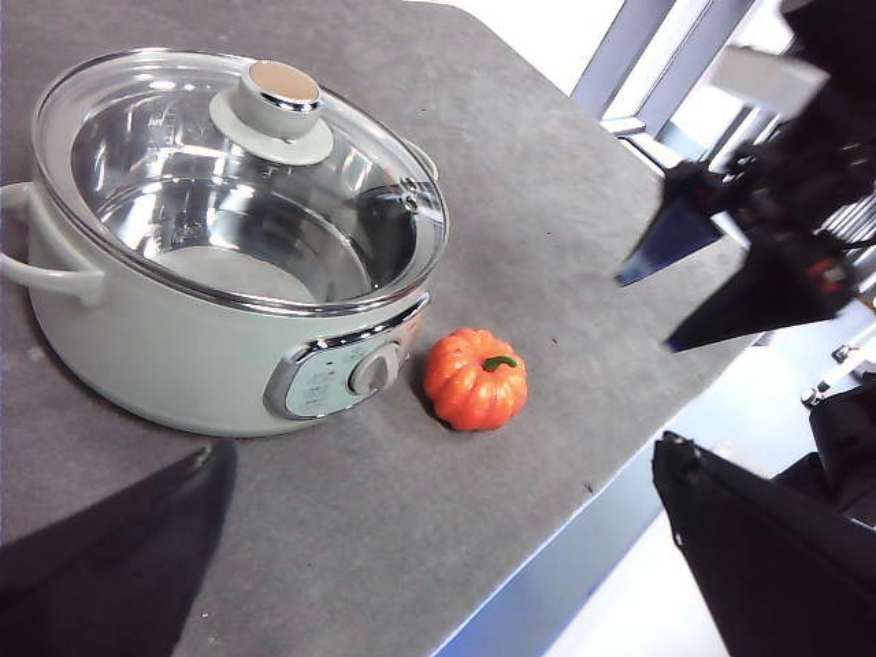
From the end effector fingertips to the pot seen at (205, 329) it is 22.0 cm.
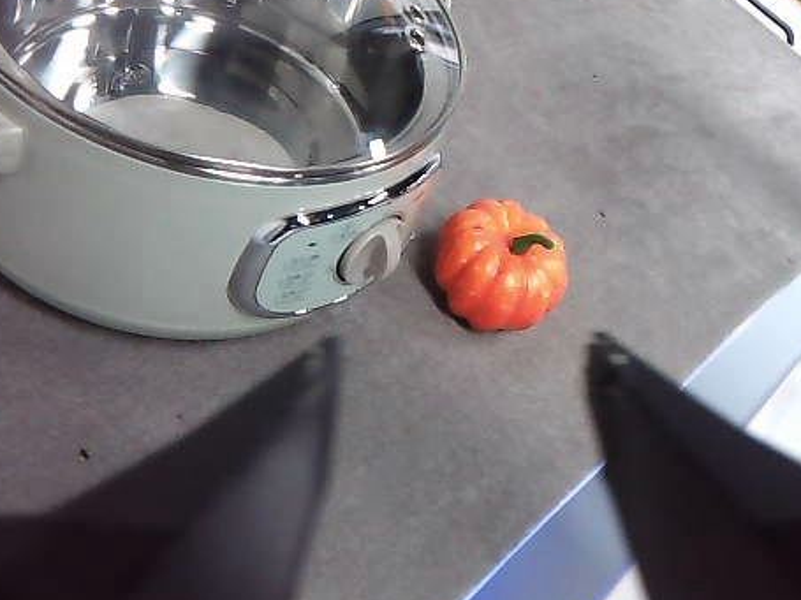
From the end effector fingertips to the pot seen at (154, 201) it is 22.0 cm.
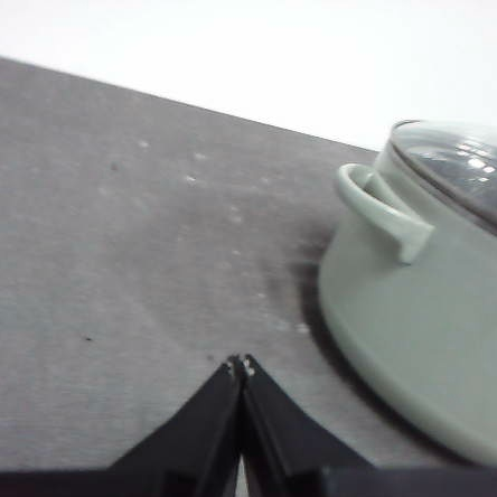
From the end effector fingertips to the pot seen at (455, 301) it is 17.4 cm.
